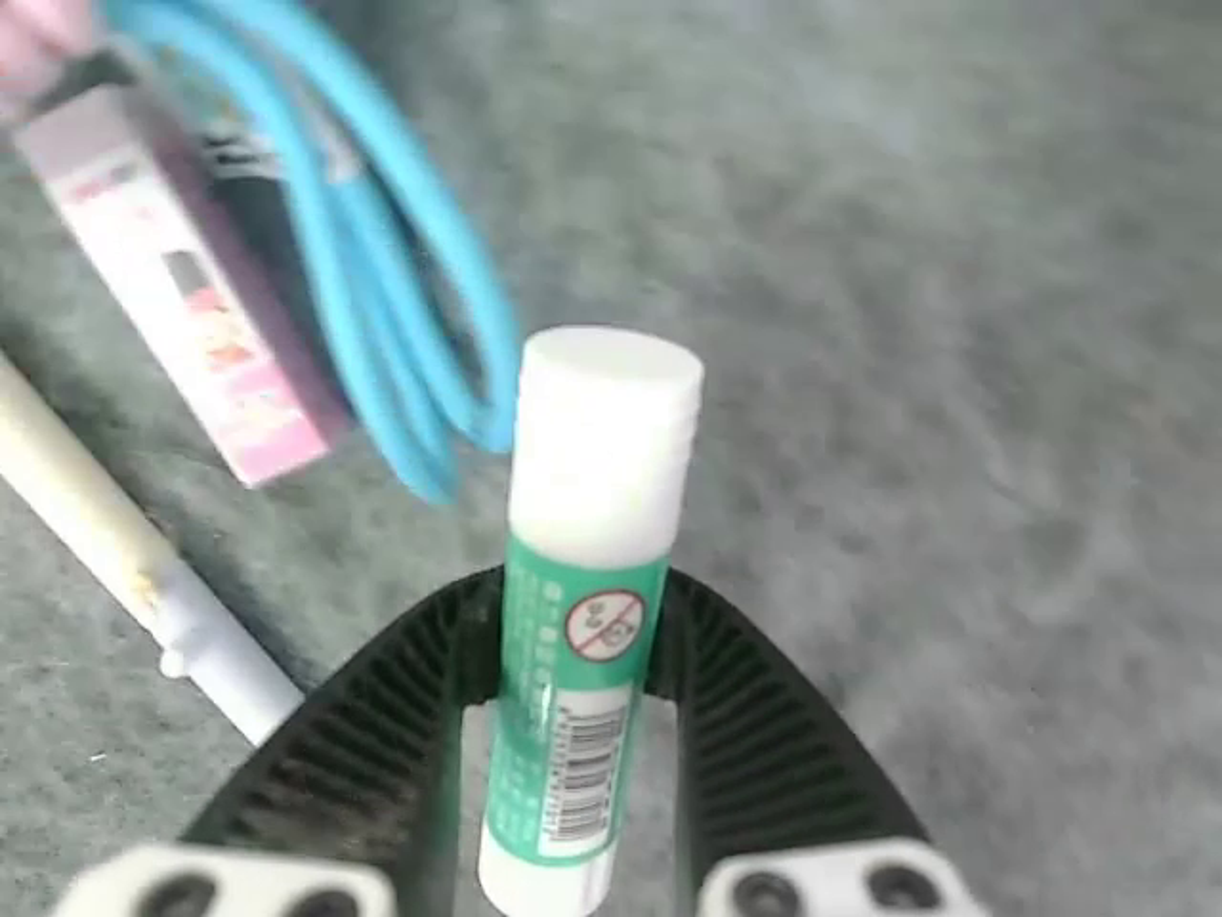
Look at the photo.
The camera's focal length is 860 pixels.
> The pink box at x=174, y=287 width? Tell me briefly.
The pink box at x=174, y=287: about 2.1 cm.
> What depth would a depth sensor at the camera report for the green-and-white glue stick at x=583, y=575? Tell me briefly.
The depth is 10.6 cm.
> the depth at the pink box at x=174, y=287? Tell me briefly.
Depth: 13.1 cm.
> i need the depth for the pen at x=115, y=554
Tell me briefly.
It's about 15.9 cm away.
